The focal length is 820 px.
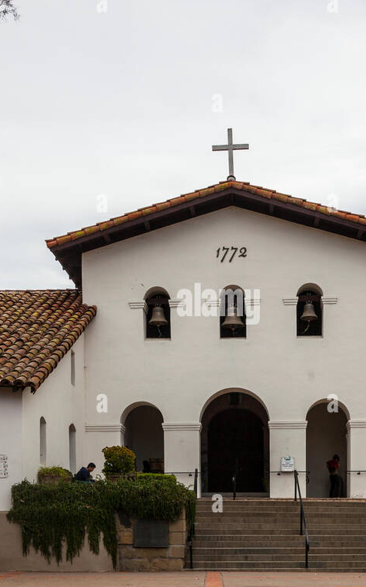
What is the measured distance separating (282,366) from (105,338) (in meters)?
4.60

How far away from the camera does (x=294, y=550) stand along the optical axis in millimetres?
16752

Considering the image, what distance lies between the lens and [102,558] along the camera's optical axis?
1611cm

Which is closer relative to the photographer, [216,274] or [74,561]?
[74,561]

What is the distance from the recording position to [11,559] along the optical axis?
16.2m

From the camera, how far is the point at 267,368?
20743 mm

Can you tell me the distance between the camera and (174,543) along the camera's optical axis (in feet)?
53.1

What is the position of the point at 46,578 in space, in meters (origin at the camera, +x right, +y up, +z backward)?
(-2.49, -5.21, -14.91)

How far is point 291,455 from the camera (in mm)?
20424

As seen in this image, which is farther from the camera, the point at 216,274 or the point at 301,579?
the point at 216,274

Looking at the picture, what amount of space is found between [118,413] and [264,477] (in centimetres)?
448

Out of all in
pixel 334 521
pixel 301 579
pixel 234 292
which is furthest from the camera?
pixel 234 292

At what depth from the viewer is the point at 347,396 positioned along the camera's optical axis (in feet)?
67.3

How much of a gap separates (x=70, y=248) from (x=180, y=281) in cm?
298

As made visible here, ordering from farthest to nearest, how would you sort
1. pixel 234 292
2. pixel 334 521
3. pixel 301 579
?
pixel 234 292 > pixel 334 521 > pixel 301 579

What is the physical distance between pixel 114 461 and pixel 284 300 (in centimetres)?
605

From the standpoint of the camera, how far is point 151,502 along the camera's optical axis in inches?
635

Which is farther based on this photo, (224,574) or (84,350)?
(84,350)

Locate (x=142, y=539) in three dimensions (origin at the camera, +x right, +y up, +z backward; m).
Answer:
(-0.80, -4.88, -16.16)

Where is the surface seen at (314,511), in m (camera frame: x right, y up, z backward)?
(2.96, -4.91, -18.28)

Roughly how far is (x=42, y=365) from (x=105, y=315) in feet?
15.2

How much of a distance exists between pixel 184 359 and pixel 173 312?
49.5 inches

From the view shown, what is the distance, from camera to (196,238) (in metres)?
21.5
